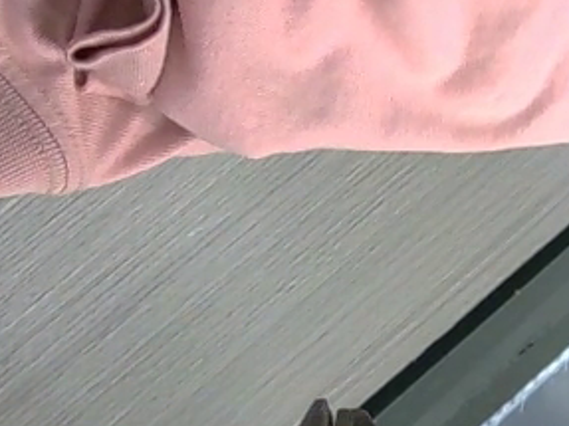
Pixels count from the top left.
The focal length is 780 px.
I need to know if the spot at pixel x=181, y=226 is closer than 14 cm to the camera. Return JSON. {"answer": false}
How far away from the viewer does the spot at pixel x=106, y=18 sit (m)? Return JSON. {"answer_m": 0.187}
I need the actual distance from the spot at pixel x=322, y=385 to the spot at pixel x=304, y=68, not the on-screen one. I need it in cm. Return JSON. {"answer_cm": 19.5}
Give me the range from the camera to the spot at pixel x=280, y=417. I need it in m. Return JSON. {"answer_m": 0.353}
